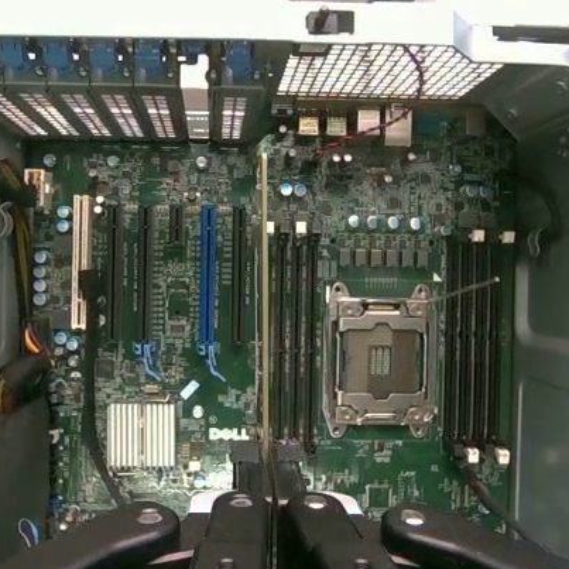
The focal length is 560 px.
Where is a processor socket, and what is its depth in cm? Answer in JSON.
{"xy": [379, 339], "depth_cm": 37.0}
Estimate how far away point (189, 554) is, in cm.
9.8
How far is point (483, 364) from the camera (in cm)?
37.3
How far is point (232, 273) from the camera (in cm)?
36.7
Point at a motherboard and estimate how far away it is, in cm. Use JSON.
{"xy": [388, 301], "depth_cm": 37.0}
